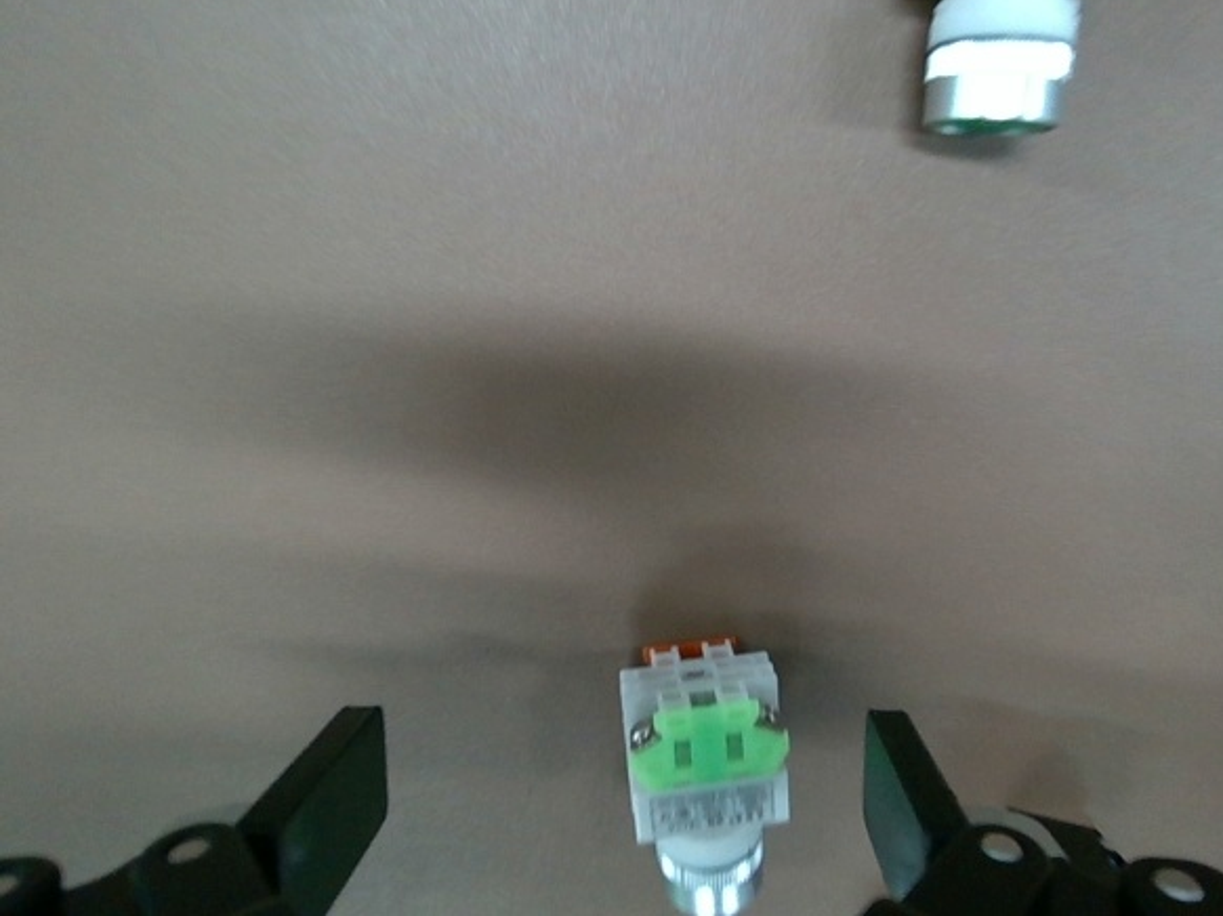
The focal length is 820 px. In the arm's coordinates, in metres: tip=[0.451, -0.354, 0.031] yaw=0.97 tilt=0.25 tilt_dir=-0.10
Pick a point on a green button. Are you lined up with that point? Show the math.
Green button: at (713, 755)
Where the gripper would land: (617, 626)
Gap right in the image ≈ 0.020 m
Gap up in the image ≈ -0.020 m
Image right, in the arm's axes = (cos(yaw), sin(yaw)) = (cos(0.97), sin(0.97)) = (0.565, 0.825)
Image up, in the arm's axes = (-sin(yaw), cos(yaw)) = (-0.825, 0.565)
Move = gap right · image right + gap up · image up = 0.020 · (0.565, 0.825) + (-0.020) · (-0.825, 0.565) = (0.028, 0.005) m
Goal = tip + move = (0.451, -0.354) + (0.028, 0.005) = (0.479, -0.349) m
Length of the move = √(0.028² + 0.005²) = 0.028 m
Lined up (within 0.02 m)? 0.028 ≥ 0.02, so no
